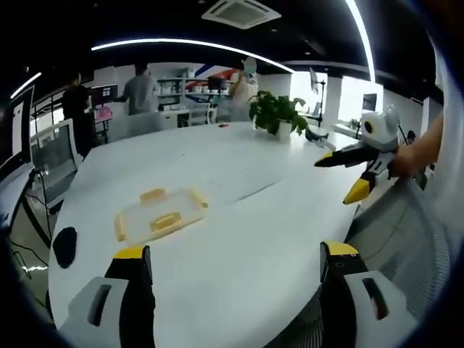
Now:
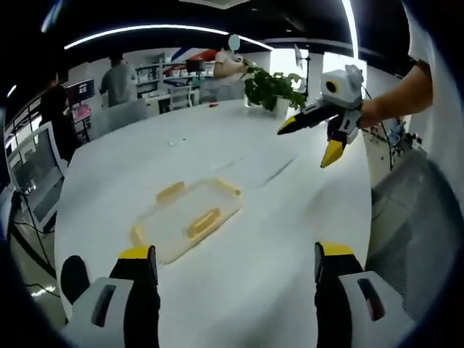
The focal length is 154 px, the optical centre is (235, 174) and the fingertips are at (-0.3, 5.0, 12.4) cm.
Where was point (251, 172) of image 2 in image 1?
[227, 189]
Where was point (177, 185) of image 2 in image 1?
[158, 191]
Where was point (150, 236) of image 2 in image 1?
[130, 225]
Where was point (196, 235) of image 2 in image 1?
[157, 231]
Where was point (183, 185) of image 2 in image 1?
[164, 192]
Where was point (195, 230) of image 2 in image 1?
[156, 226]
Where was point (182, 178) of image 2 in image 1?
[164, 186]
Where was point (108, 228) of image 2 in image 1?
[100, 214]
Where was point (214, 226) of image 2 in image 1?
[173, 227]
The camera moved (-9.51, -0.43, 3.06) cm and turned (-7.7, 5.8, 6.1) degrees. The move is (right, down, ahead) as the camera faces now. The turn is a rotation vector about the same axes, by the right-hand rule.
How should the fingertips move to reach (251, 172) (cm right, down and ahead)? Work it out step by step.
In image 1: (227, 189)
Lens distortion: small
Corrected for the turn = (227, 189) rotated by (7.7, -5.8, -6.1) degrees = (212, 170)
Shift in x = 212 - 251 = -39 px
Pixels from centre = 212 - 235 = -23 px
Depth = (focal length * move right - pixels from centre * move ahead) / shift = (154 * (-9.51) - (-23) * 3.06) / (-39) = (-1464.54 - (-70.38)) / (-39) = -1394.16 / (-39) = 35.7 cm
Right of the camera: about 3.6 cm
Down from the camera: about -0.6 cm
From the fingertips = (right, down, depth) - fingertips = (3.6, -0.6, 35.7) - (-0.3, 5.0, 12.4) = (3.9, -5.6, 23.3) cm
Between the fingers? no
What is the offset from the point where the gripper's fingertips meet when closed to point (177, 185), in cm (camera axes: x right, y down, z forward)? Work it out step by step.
In image 1: (158, 191)
Lens distortion: too large to triangulate
Depth by eye: about 27.2 cm
Right of the camera: about -10.7 cm
Down from the camera: about 2.1 cm
From the fingertips = (right, down, depth) - fingertips = (-10.7, 2.1, 27.2) - (-0.3, 5.0, 12.4) = (-10.4, -2.9, 14.8) cm
Between the fingers? no
